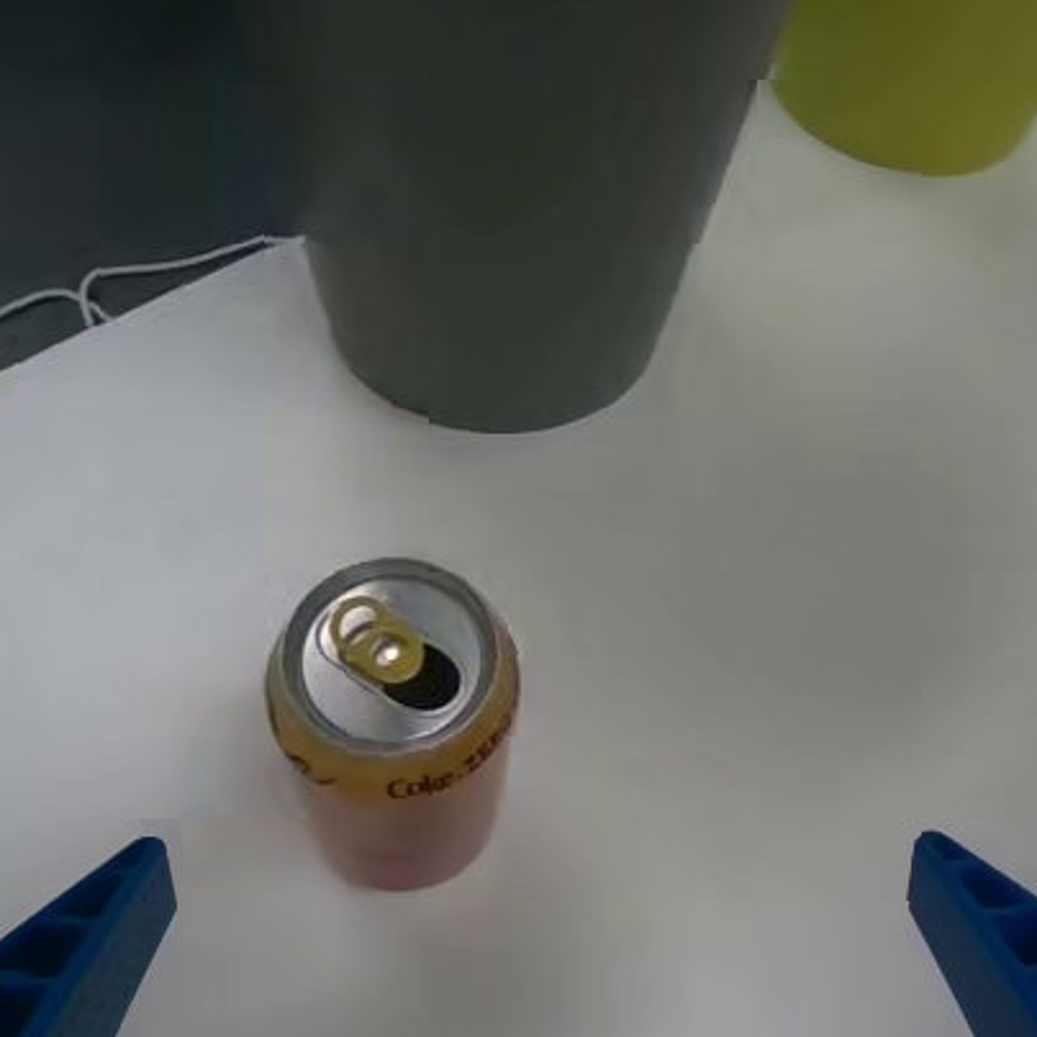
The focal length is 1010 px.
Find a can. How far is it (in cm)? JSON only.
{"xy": [396, 712], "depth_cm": 24.3}
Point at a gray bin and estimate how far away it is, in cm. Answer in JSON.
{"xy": [512, 62], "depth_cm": 27.1}
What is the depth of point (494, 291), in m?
0.36
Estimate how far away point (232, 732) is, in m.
0.36
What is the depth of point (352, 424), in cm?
43.6
